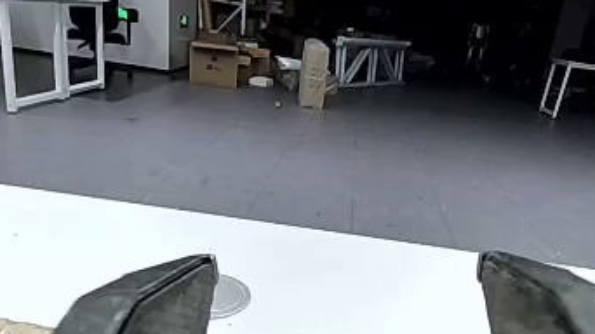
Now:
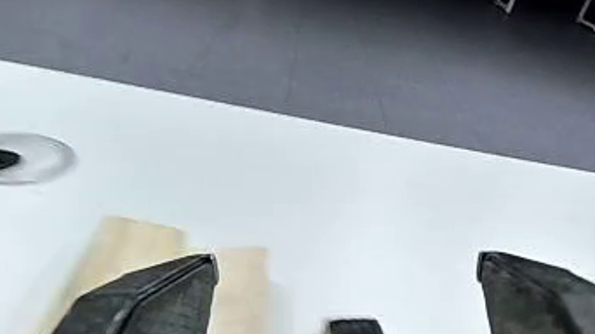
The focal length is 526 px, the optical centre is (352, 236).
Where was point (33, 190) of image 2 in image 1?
[226, 322]
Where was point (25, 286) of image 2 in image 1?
out of view
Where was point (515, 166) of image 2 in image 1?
out of view
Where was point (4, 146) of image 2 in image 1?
hidden
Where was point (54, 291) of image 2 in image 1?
out of view
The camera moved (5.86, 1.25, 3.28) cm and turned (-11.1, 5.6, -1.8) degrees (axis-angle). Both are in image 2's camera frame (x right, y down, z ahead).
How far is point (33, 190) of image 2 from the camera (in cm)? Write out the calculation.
In image 1: (226, 322)
Lens distortion: small
Without the rotation = (226, 322) rotated by (11.1, -5.6, 1.8) degrees = (171, 215)
Disparity in x = 171 - 33 = 138 px
Pixels from centre = 171 - 352 = -181 px
Depth = (focal length · move right - pixels from centre · move ahead) / disparity = (526 · 5.86 - (-181) · 3.28) / 138 = (3082.36 - (-593.68)) / 138 = 3676.04 / 138 = 26.6 cm
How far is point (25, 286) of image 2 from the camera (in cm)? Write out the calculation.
In image 1: out of view, so can't triangulate
Depth by eye ≈ 21.2 cm
